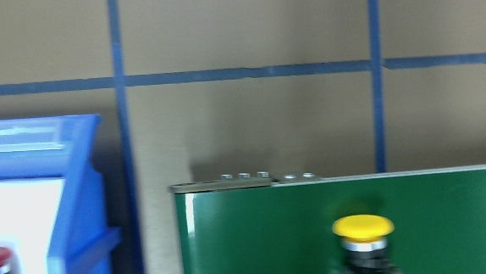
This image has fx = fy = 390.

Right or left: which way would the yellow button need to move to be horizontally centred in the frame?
left
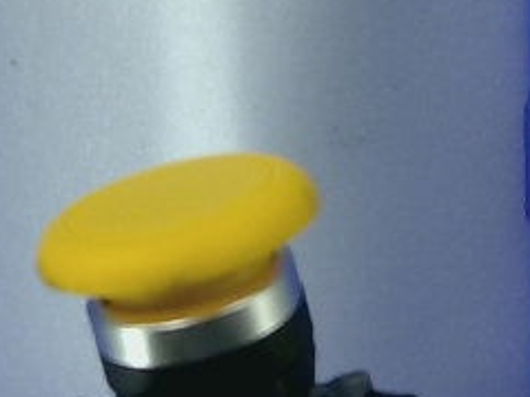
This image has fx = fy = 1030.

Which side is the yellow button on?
left
